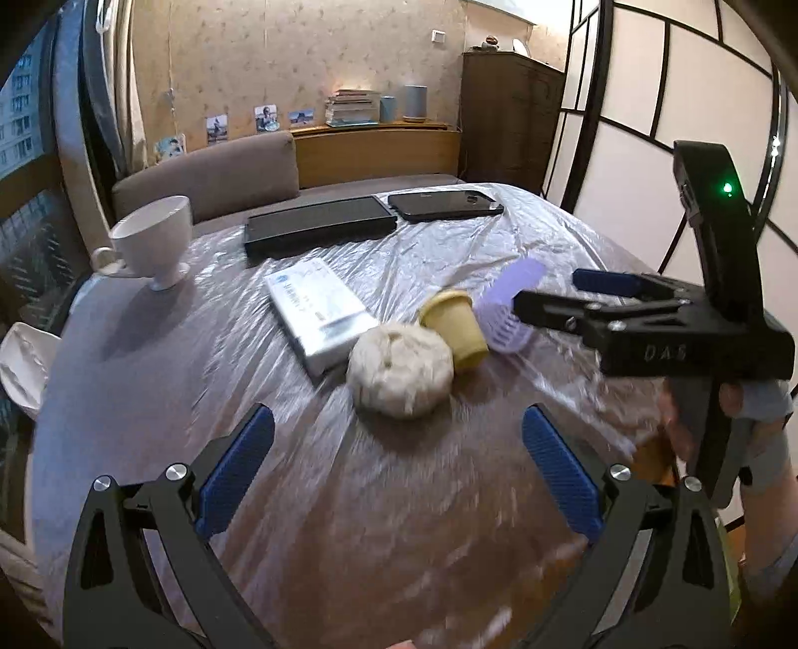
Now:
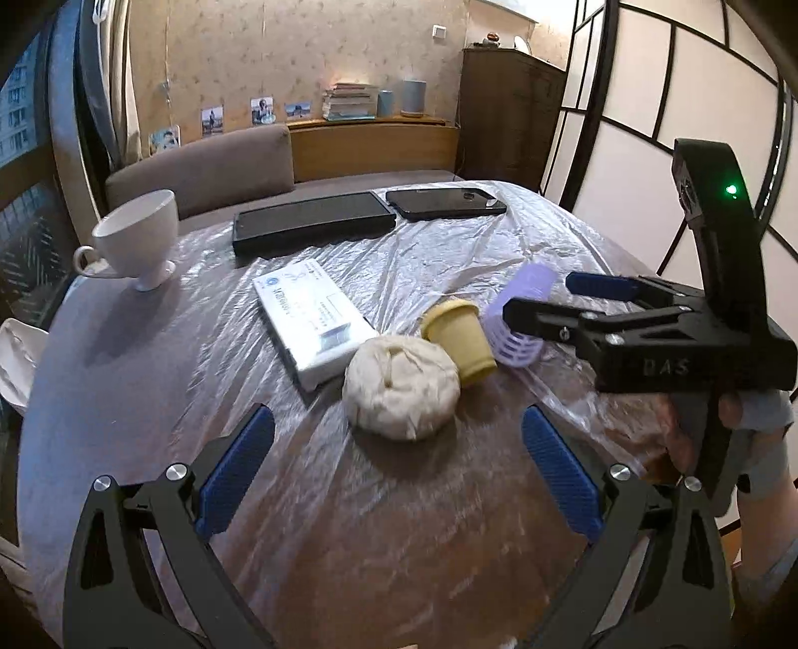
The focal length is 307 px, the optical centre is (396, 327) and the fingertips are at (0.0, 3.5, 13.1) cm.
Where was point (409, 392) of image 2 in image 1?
[407, 373]
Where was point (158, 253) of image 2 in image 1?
[173, 255]
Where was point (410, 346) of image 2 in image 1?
[408, 333]
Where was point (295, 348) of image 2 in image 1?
[304, 337]
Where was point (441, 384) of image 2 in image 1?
[436, 366]
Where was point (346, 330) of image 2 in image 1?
[350, 320]
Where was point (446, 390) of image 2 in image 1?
[441, 371]
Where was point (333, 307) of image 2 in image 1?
[338, 300]
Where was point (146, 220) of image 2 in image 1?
[162, 224]
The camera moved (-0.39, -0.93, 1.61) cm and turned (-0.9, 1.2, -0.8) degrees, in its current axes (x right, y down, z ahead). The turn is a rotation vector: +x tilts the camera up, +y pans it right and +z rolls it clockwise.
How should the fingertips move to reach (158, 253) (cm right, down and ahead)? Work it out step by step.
Same point in image 1: (173, 255)
Lens distortion: too large to triangulate
Depth by eye ≈ 19.5 cm
Right of the camera ≈ -19.9 cm
Down from the camera ≈ -6.2 cm
Offset = (right, down, depth) - fingertips = (-19.9, -6.2, 19.5) - (0.0, 3.5, 13.1) = (-19.9, -9.7, 6.4) cm
Between the fingers? no
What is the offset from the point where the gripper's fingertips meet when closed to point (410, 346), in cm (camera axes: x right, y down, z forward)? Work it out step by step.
Same point in image 1: (408, 333)
Lens distortion: small
With the camera's turn undone = (408, 333) rotated by (0.9, -1.2, 0.8) degrees = (402, 328)
Disparity in y = 328 - 346 = -18 px
Pixels from centre = 328 - 327 = 1 px
Depth = (focal length * move down - pixels from centre * move ahead) / disparity = (307 * (-0.93) - 1 * 1.61) / (-18) = (-285.51 - 1.61) / (-18) = -287.12 / (-18) = 16.0 cm
Right of the camera = (x - centre x) * depth / focal length = (410 - 396) * 16.0 / 307 = 0.7 cm
Down from the camera = (y - centre y) * depth / focal length = (346 - 327) * 16.0 / 307 = 1.0 cm
Offset = (right, down, depth) - fingertips = (0.7, 1.0, 16.0) - (0.0, 3.5, 13.1) = (0.7, -2.5, 2.9) cm
Between the fingers? no
